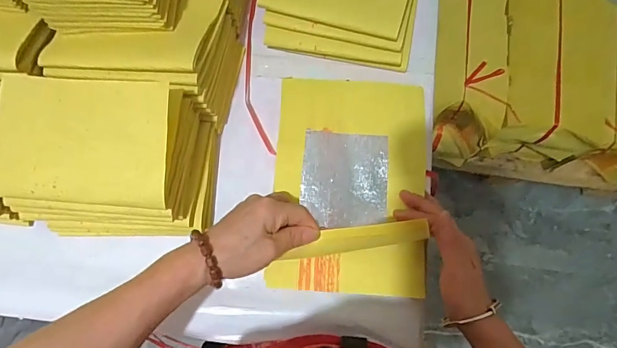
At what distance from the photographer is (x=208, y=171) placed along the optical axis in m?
0.431

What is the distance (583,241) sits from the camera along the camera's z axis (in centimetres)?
131.2

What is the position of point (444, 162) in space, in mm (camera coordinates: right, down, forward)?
(450, -37, 1328)

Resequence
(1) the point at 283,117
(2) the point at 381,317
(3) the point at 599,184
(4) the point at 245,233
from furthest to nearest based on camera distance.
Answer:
(3) the point at 599,184 → (1) the point at 283,117 → (2) the point at 381,317 → (4) the point at 245,233

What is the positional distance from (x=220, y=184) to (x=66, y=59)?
0.201m

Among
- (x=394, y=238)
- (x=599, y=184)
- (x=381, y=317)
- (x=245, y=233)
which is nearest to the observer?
(x=245, y=233)

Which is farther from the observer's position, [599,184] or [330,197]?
[599,184]

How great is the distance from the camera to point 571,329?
1.270m

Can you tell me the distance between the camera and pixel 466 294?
1.184ft

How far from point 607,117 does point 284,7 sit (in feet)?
3.598

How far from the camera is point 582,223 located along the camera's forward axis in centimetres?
132.0

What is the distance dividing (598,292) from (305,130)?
1356mm

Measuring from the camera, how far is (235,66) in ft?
1.561

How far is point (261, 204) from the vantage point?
0.343 m

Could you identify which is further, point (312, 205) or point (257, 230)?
point (312, 205)

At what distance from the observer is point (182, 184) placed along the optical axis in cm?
38.7

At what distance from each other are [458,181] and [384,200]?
3.354ft

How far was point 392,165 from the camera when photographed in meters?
0.429

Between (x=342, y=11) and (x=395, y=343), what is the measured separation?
0.357 metres

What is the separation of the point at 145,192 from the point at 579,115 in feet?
3.812

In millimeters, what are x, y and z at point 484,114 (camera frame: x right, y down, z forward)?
(418, -141, 956)

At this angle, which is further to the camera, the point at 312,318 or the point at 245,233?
the point at 312,318

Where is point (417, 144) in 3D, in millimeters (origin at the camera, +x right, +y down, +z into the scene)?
(116, -32, 430)
